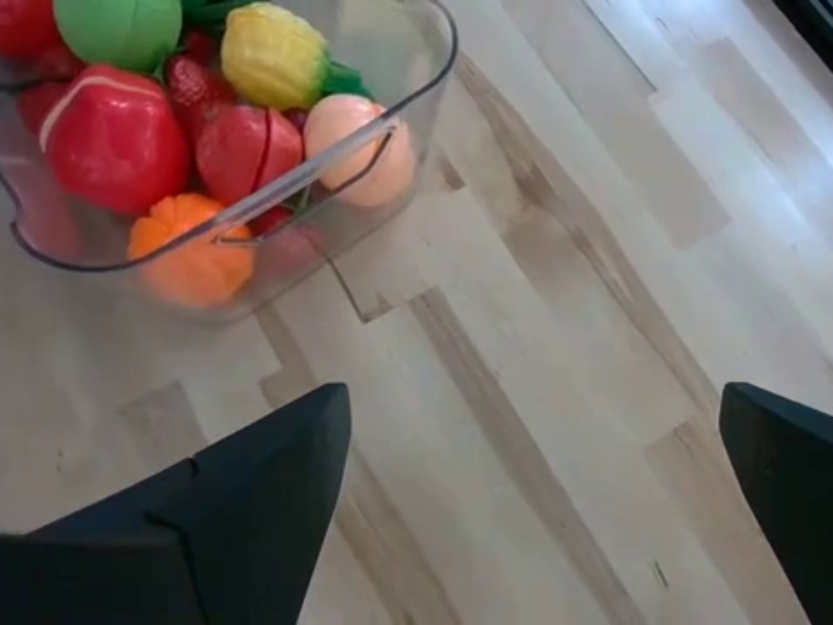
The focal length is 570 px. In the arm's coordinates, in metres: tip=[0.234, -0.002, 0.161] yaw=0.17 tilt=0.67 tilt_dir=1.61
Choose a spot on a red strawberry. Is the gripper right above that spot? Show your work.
Red strawberry: at (198, 87)
Going straight down, the gripper lands at: (482, 457)
Error right in the picture ~ -0.140 m
Error up in the picture ~ 0.163 m
Picture right, in the arm's axes = (cos(yaw), sin(yaw)) = (cos(0.17), sin(0.17)) = (0.986, 0.169)
Picture up, in the arm's axes = (-sin(yaw), cos(yaw)) = (-0.169, 0.986)
Move = error right * picture right + error up * picture up = -0.140 * (0.986, 0.169) + 0.163 * (-0.169, 0.986) = (-0.166, 0.137) m
Target = tip + move = (0.234, -0.002) + (-0.166, 0.137) = (0.068, 0.135) m
Distance to move = sqrt((-0.166)**2 + 0.137**2) = 0.215 m
Lined up (within 0.02 m)? 0.215 >= 0.02, so no
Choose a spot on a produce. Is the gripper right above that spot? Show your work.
Produce: at (113, 146)
Going straight down, the gripper lands at: (482, 457)
Error right in the picture ~ -0.165 m
Error up in the picture ~ 0.123 m
Picture right, in the arm's axes = (cos(yaw), sin(yaw)) = (cos(0.17), sin(0.17)) = (0.986, 0.169)
Picture up, in the arm's axes = (-sin(yaw), cos(yaw)) = (-0.169, 0.986)
Move = error right * picture right + error up * picture up = -0.165 * (0.986, 0.169) + 0.123 * (-0.169, 0.986) = (-0.183, 0.093) m
Target = tip + move = (0.234, -0.002) + (-0.183, 0.093) = (0.051, 0.091) m
Distance to move = sqrt((-0.183)**2 + 0.093**2) = 0.205 m
Lined up (within 0.02 m)? 0.205 >= 0.02, so no
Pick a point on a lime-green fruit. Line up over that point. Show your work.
Lime-green fruit: at (122, 33)
Going straight down, the gripper lands at: (482, 457)
Error right in the picture ~ -0.175 m
Error up in the picture ~ 0.184 m
Picture right, in the arm's axes = (cos(yaw), sin(yaw)) = (cos(0.17), sin(0.17)) = (0.986, 0.169)
Picture up, in the arm's axes = (-sin(yaw), cos(yaw)) = (-0.169, 0.986)
Move = error right * picture right + error up * picture up = -0.175 * (0.986, 0.169) + 0.184 * (-0.169, 0.986) = (-0.204, 0.152) m
Target = tip + move = (0.234, -0.002) + (-0.204, 0.152) = (0.030, 0.150) m
Distance to move = sqrt((-0.204)**2 + 0.152**2) = 0.254 m
Lined up to begin with (within 0.02 m)? 0.254 >= 0.02, so no
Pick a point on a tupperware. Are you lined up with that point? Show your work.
Tupperware: at (391, 35)
Going straight down, the gripper lands at: (482, 457)
Error right in the picture ~ -0.061 m
Error up in the picture ~ 0.249 m
Picture right, in the arm's axes = (cos(yaw), sin(yaw)) = (cos(0.17), sin(0.17)) = (0.986, 0.169)
Picture up, in the arm's axes = (-sin(yaw), cos(yaw)) = (-0.169, 0.986)
Move = error right * picture right + error up * picture up = -0.061 * (0.986, 0.169) + 0.249 * (-0.169, 0.986) = (-0.102, 0.235) m
Target = tip + move = (0.234, -0.002) + (-0.102, 0.235) = (0.132, 0.233) m
Distance to move = sqrt((-0.102)**2 + 0.235**2) = 0.256 m
Lined up (within 0.02 m)? 0.256 >= 0.02, so no
